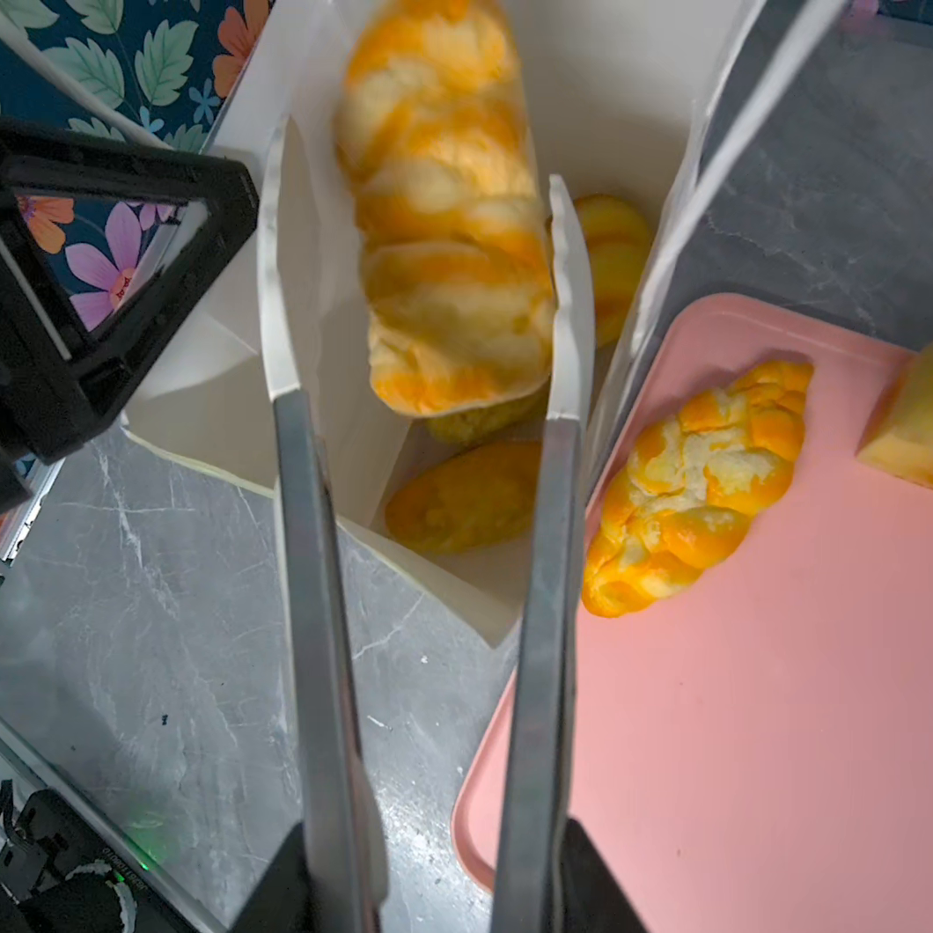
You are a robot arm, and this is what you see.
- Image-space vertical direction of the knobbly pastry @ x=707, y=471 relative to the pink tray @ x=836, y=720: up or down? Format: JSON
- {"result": "up"}
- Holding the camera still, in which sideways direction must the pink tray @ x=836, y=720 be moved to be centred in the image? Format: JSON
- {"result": "left"}
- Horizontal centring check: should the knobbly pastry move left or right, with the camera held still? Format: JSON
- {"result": "left"}
